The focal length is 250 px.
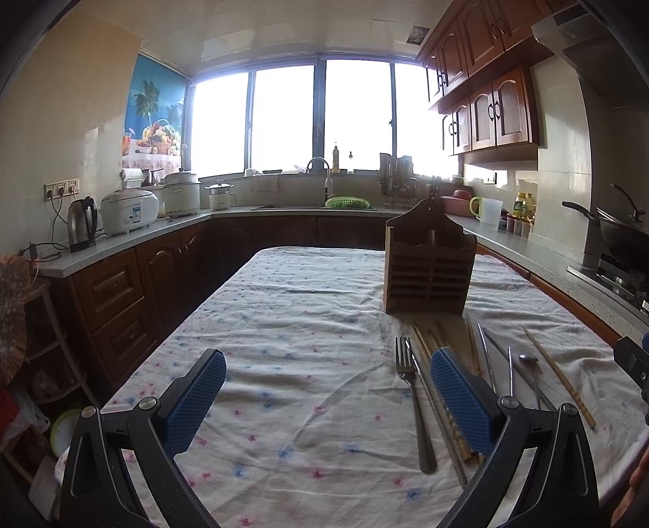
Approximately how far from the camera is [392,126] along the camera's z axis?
1860 millimetres

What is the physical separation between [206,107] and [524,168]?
274.4 cm

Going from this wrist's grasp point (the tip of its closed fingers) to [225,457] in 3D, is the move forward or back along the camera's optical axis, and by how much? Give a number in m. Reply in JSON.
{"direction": "forward", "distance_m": 0.026}

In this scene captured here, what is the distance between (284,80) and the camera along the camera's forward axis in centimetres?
176.5

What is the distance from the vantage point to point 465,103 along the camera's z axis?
1197 mm

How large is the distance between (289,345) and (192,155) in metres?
2.52

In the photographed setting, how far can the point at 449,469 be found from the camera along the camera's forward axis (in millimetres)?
141

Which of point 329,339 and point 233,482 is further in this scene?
point 329,339

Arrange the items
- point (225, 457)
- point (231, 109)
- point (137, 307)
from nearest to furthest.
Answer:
point (225, 457) → point (137, 307) → point (231, 109)

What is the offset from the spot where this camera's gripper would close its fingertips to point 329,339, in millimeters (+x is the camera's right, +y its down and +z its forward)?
(2, 49, 204)

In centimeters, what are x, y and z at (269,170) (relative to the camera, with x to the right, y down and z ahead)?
(-53.2, -96.7, 206.8)

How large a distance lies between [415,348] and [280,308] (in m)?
0.23

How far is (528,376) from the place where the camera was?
225 millimetres

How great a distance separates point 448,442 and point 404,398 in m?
0.07

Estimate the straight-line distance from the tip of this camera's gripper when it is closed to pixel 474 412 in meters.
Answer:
0.08

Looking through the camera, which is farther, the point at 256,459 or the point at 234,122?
the point at 234,122

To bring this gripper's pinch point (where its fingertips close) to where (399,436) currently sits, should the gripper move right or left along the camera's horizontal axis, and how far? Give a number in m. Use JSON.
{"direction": "right", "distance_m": 0.063}

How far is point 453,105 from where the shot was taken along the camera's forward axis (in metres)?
1.37

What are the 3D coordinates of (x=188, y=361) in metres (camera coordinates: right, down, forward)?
(-0.178, 0.106, 0.268)

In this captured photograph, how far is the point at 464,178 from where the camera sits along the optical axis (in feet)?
6.31

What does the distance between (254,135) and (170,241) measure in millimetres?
1432

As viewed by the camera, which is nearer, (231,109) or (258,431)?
(258,431)

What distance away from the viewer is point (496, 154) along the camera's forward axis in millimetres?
1167

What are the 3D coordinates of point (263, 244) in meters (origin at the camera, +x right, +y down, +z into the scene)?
(-0.410, -0.209, 1.542)

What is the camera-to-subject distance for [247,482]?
0.14 m

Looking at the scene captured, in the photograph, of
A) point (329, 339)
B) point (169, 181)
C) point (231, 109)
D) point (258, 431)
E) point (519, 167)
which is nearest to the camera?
point (258, 431)

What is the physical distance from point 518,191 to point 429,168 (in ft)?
3.12
